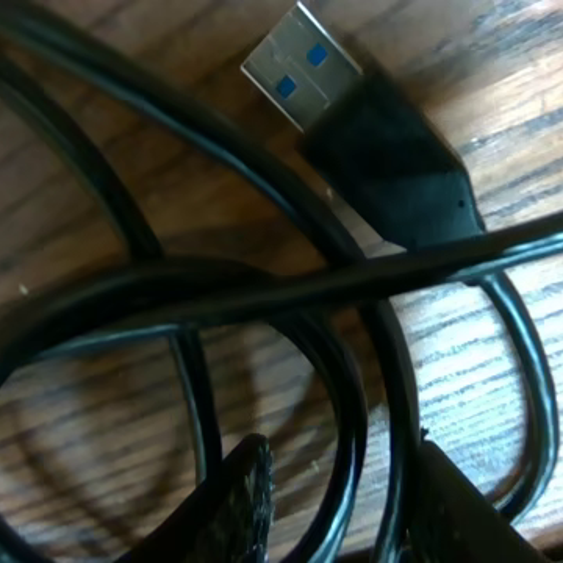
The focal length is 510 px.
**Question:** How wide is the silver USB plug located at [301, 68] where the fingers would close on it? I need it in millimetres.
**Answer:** 13 millimetres

